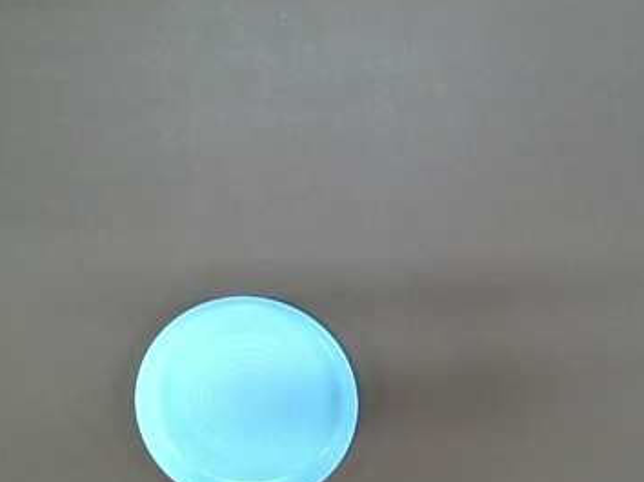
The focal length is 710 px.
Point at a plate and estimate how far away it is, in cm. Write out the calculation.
Location: (246, 404)
Opposite edges: (135, 402), (359, 402)
Apparent size = 359 - 135 = 224 px
Actual size: about 18.8 cm
Distance = focal length * actual size / apparent size = 710 * 18.8 / 224 = 59.6 cm
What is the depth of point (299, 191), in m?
0.572
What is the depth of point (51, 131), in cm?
56.5
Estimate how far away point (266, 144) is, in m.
0.566
